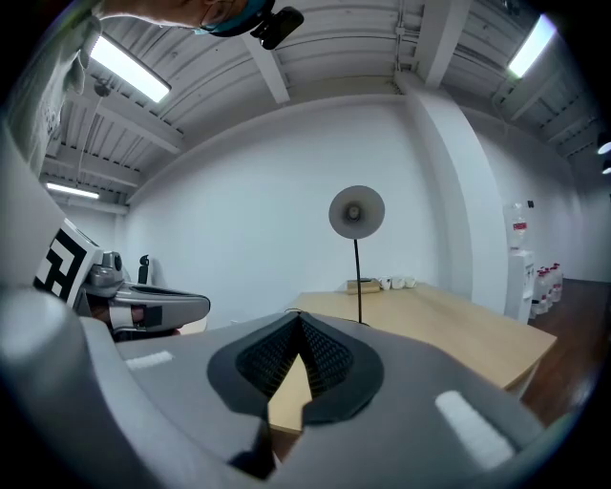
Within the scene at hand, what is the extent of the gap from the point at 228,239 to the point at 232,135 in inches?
50.61

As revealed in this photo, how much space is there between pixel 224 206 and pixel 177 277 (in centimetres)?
120.6

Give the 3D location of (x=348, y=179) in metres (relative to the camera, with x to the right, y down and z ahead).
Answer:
(0.389, -0.527, 1.127)

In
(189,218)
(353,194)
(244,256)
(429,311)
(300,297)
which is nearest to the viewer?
(353,194)

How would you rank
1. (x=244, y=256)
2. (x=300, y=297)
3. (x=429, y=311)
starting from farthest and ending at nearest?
(x=244, y=256), (x=300, y=297), (x=429, y=311)

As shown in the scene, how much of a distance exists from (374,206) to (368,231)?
7.5cm

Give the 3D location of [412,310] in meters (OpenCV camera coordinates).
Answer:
(0.533, 0.336, 0.559)

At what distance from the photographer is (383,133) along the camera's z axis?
106.8 cm

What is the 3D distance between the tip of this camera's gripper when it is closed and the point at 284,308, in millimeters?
1227

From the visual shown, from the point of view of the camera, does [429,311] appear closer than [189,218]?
Yes

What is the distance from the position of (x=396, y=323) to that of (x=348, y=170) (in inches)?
45.04

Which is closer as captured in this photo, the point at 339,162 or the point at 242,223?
the point at 339,162

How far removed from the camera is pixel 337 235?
1131 millimetres

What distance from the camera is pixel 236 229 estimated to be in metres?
1.334

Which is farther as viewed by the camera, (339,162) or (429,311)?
(339,162)

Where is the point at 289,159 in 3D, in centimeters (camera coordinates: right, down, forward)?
(-12.3, -77.9, 124.8)

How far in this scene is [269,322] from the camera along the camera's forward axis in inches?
3.57

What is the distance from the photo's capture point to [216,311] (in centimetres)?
136.0

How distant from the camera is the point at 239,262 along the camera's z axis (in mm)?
1312

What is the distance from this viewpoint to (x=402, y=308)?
617mm

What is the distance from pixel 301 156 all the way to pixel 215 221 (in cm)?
110.1

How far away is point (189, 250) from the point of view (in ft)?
4.849

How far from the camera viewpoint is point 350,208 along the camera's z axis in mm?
386

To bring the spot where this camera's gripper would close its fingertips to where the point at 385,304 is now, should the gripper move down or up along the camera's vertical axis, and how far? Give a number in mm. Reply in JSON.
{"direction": "down", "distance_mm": 303}

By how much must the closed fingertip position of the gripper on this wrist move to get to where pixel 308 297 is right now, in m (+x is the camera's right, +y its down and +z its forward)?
(0.051, 0.358, 0.910)

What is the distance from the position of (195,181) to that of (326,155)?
161.8cm

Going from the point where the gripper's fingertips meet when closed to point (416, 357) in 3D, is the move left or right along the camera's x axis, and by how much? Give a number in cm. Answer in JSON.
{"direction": "right", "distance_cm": 6.2}
